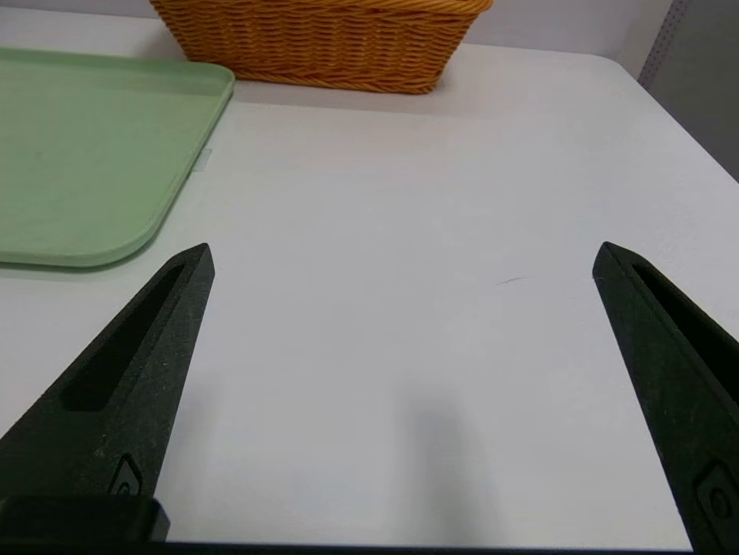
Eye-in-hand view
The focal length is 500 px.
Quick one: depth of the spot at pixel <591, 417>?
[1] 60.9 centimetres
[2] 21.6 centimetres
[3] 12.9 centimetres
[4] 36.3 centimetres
2
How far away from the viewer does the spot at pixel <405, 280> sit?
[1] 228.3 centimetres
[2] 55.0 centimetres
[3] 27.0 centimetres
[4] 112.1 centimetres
3
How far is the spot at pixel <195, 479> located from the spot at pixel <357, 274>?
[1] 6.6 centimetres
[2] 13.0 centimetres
2
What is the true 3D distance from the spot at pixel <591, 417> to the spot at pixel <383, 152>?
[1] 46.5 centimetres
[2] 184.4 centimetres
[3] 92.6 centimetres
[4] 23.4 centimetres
4
